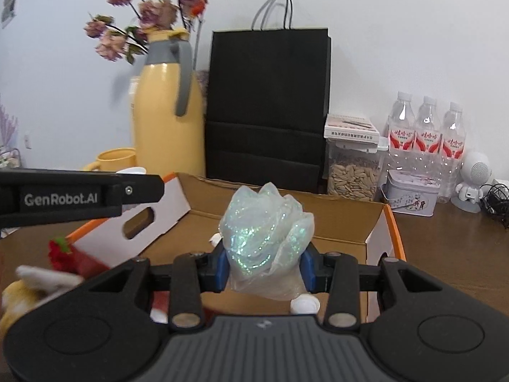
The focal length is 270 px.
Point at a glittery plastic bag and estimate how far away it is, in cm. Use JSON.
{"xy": [265, 230], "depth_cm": 11.7}
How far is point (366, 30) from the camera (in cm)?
48.6
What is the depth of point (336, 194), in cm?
50.3
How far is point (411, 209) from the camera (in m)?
0.451
